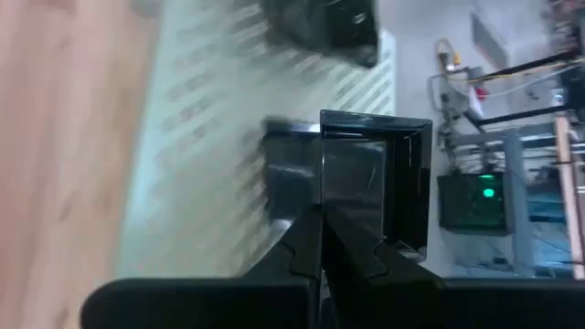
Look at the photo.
what's the real distance the spot at pixel 19,279 to the spot at pixel 272,79
Options: 10.5 cm | 21.8 cm
21.8 cm
how far away is the square plate at 375,178 from the camera in this shot
Options: 2.1 cm | 7.5 cm | 4.0 cm | 14.1 cm
14.1 cm
What's the range from the camera to the spot at pixel 187,164?
Options: 23.7 cm | 9.3 cm | 14.9 cm
14.9 cm
What's the z-distance of the spot at pixel 272,79 from the camera?
Options: 13.0 cm | 28.2 cm | 19.1 cm | 41.5 cm
19.1 cm
Measure the square plate at 375,178 to the spot at pixel 435,236, straight line.
Options: 276.6 cm | 148.2 cm | 79.4 cm
276.6 cm
